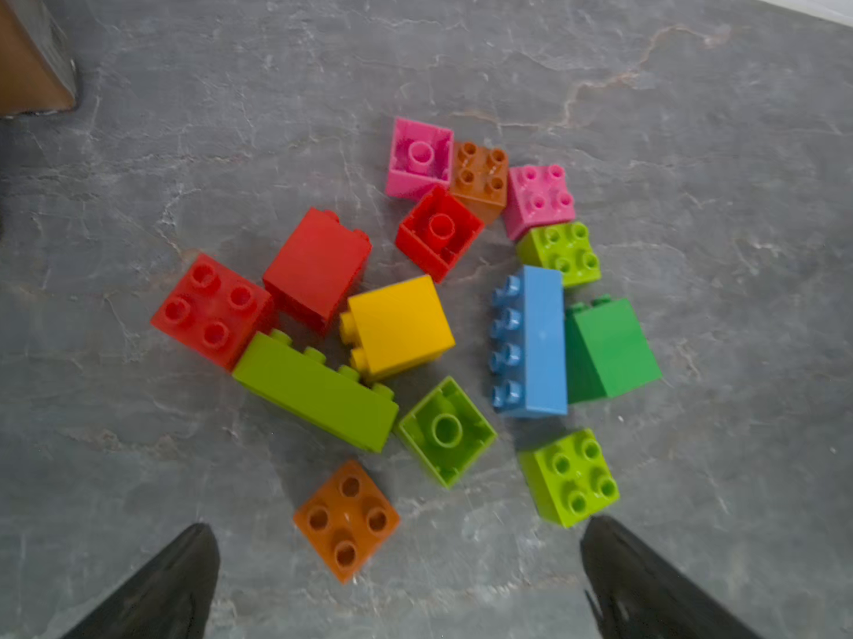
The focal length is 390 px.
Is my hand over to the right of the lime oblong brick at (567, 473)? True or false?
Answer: false
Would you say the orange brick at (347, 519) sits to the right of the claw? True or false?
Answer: false
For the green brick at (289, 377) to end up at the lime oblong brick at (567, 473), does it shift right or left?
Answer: right
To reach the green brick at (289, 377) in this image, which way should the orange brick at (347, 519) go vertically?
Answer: up
